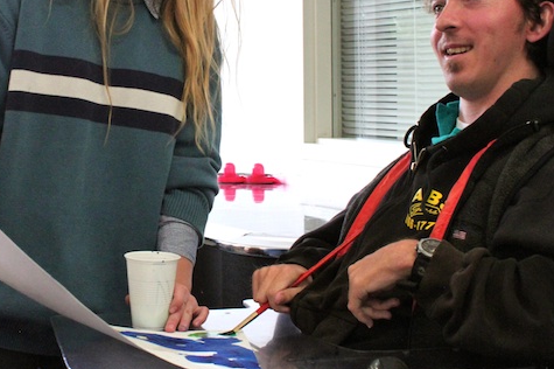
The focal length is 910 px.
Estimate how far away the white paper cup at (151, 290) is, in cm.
116.4
